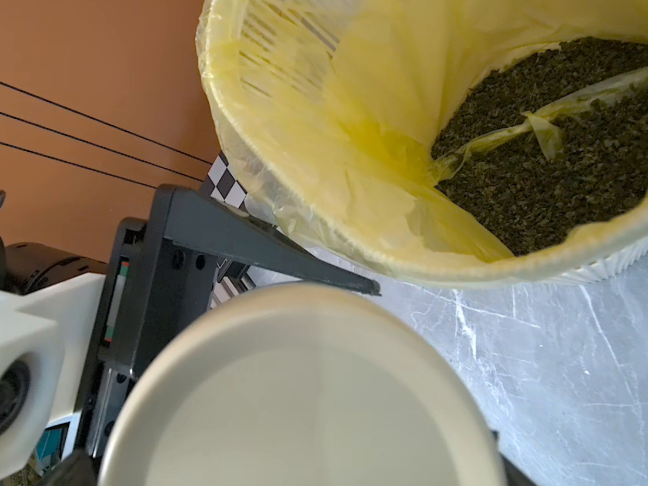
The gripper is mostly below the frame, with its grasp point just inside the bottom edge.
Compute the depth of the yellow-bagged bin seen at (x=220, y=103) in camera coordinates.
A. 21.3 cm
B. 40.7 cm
A.
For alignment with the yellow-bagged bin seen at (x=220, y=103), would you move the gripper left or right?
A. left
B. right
A.
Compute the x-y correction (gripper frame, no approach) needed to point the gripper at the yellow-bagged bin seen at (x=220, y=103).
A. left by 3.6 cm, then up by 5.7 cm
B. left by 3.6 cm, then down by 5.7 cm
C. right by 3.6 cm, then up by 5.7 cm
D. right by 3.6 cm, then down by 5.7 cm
A.
